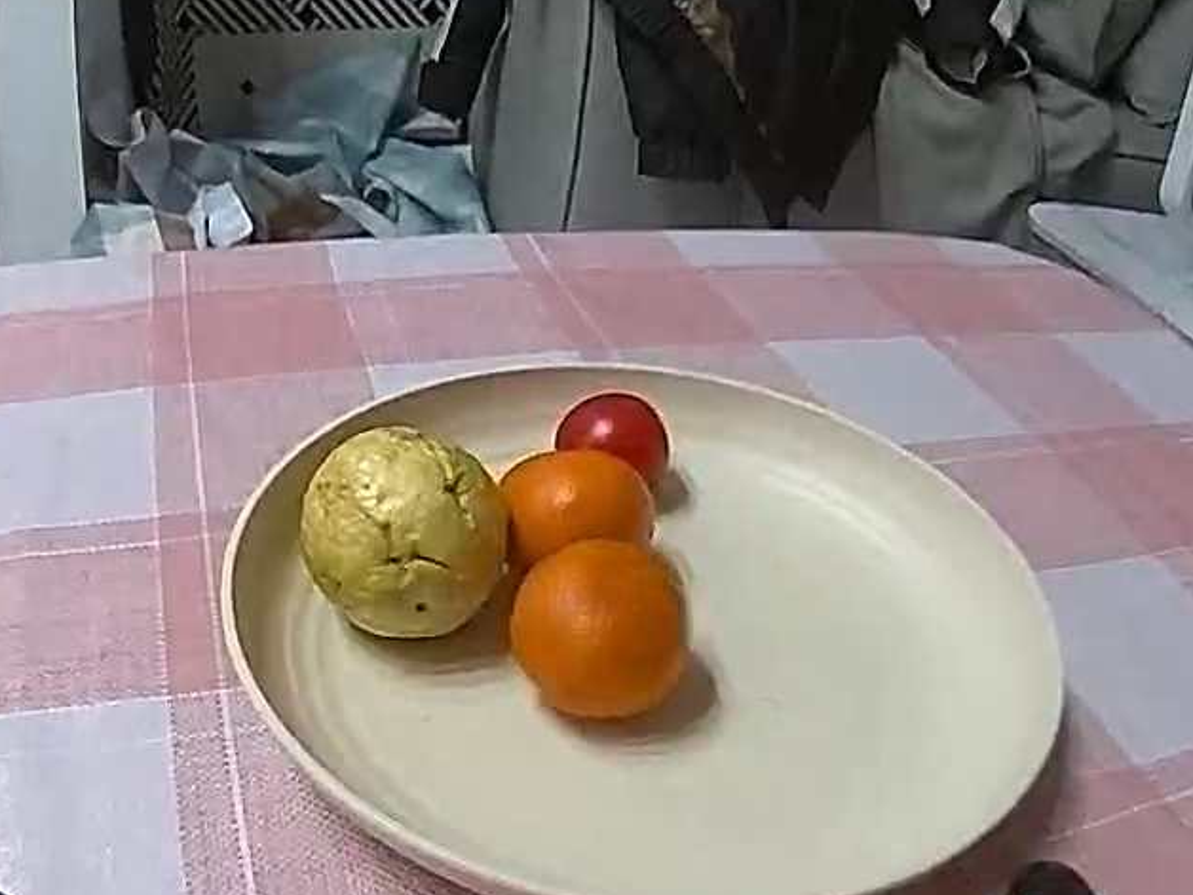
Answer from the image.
Input: Is the bumpy yellow fruit at x=401, y=534 to the left or right of the cream plate at x=749, y=778 in the image?
Output: Left
Input: As seen in the frame, should the bumpy yellow fruit at x=401, y=534 be carried up or down to reach the cream plate at x=749, y=778?
Output: Down
Input: Relative to the red tomato at x=616, y=436, where is the bumpy yellow fruit at x=401, y=534 along the camera's left/right, up/down and forward/back axes? [centimeters]
Output: Left: 5.1 centimeters; down: 2.8 centimeters; back: 6.4 centimeters
Input: Is the bumpy yellow fruit at x=401, y=534 narrow enough for a parallel gripper with a 3.1 centimeters stroke?
Output: No
